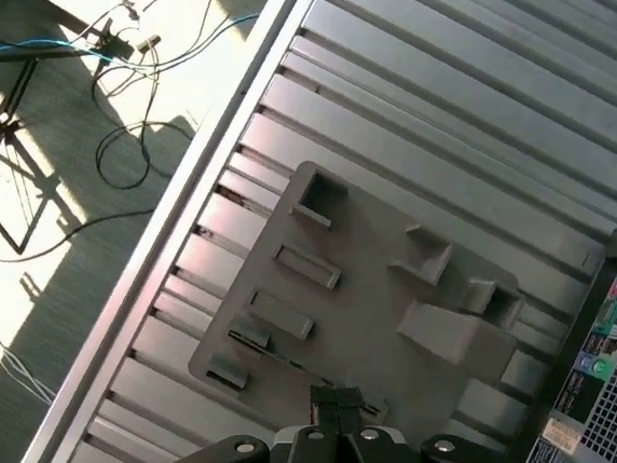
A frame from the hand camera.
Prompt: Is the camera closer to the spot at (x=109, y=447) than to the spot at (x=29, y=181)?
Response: Yes.

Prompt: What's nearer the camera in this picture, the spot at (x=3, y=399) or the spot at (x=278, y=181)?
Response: The spot at (x=278, y=181), by the look of it.

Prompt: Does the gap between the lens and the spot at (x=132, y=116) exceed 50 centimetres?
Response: Yes.

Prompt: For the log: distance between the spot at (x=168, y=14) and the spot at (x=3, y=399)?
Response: I get 118.1 centimetres.

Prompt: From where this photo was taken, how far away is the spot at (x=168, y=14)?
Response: 124.0 centimetres.

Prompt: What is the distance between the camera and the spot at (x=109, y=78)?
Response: Maybe 121.9 centimetres.

